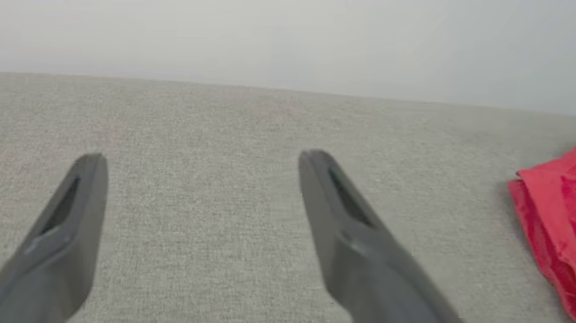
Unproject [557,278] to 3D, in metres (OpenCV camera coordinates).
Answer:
(0.151, 0.065, 0.312)

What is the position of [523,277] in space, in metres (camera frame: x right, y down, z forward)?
(0.135, 0.066, 0.318)

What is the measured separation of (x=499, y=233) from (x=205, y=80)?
0.423m

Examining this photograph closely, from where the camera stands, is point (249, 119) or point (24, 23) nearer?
point (249, 119)

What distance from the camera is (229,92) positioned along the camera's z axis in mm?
469

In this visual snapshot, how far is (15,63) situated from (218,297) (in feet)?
1.642

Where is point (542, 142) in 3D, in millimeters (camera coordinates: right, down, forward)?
(223, -19, 472)

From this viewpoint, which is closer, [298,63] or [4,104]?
[4,104]

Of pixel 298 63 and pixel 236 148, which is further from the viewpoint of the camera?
pixel 298 63

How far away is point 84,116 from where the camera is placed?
0.389 m

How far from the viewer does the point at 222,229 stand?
303 millimetres

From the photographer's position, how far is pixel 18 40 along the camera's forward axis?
22.43 inches

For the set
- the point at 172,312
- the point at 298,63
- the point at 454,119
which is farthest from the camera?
the point at 298,63

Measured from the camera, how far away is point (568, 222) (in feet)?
1.105

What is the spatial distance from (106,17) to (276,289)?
44.6cm

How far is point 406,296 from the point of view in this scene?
0.247 feet

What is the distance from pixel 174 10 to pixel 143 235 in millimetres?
383

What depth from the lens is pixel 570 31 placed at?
72.8 centimetres

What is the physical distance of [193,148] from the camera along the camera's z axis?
0.370 meters

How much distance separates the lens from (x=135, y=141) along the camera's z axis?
36.6 cm

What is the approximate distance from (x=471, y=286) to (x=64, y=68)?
0.536m

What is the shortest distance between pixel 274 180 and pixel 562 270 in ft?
0.576

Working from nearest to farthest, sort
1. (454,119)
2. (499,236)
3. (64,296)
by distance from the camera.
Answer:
(64,296)
(499,236)
(454,119)
